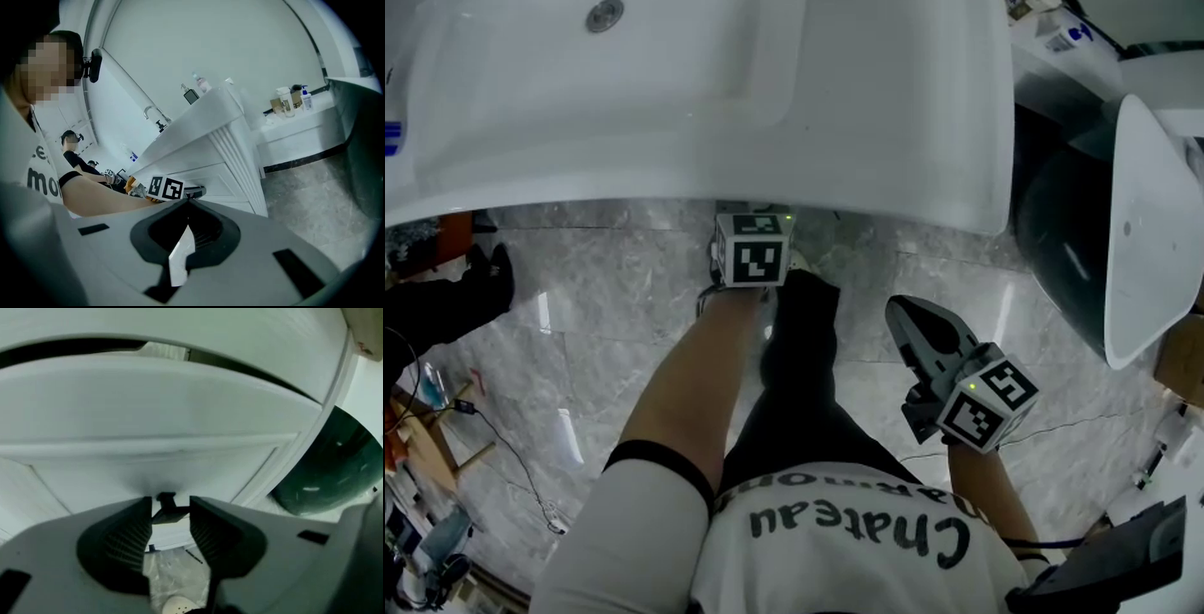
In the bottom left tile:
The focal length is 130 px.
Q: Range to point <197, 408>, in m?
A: Around 0.065 meters.
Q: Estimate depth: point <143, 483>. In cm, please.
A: It's 9.6 centimeters away.
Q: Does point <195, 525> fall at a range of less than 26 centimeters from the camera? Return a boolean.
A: True
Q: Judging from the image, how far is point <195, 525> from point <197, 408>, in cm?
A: The distance is about 9.2 centimeters.
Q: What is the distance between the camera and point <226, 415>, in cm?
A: Somewhere near 7.6 centimeters.
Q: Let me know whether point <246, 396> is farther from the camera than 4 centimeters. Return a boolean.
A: True
